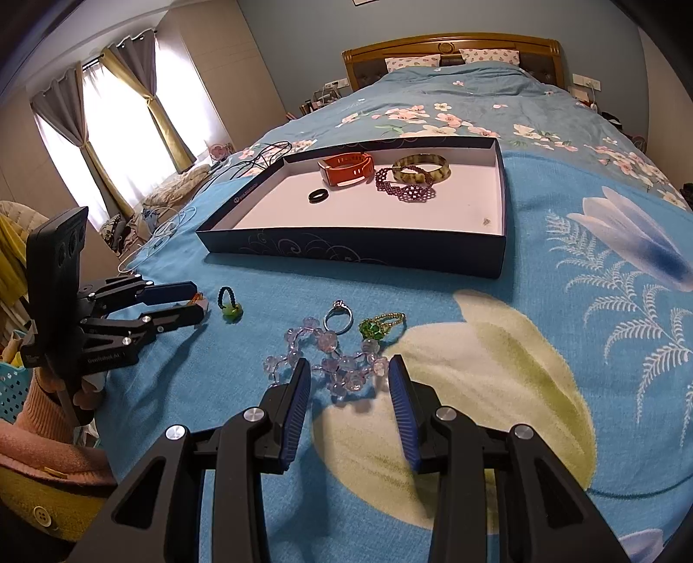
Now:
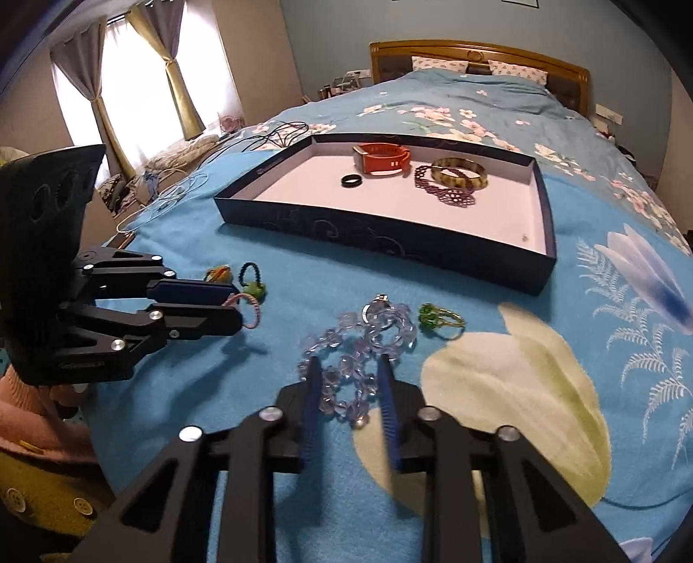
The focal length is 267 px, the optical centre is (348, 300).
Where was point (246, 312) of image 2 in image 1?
[223, 330]
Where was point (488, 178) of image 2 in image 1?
[450, 168]
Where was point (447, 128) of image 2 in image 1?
[420, 125]
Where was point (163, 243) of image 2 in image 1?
[158, 278]
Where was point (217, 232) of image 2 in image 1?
[203, 262]
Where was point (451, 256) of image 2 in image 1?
[401, 253]
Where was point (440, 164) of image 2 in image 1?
[403, 163]
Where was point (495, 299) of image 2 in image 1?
[451, 288]
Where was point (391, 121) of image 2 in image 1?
[366, 128]
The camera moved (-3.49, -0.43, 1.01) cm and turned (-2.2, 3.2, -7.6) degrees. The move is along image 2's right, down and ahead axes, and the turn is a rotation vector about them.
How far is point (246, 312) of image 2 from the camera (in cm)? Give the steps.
Same point in image 1: (223, 330)
Lens distortion: too large to triangulate
Depth ≈ 16.9 cm
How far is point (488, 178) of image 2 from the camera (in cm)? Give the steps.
Same point in image 1: (450, 168)
Lens distortion: too large to triangulate
Depth ≈ 23.6 cm
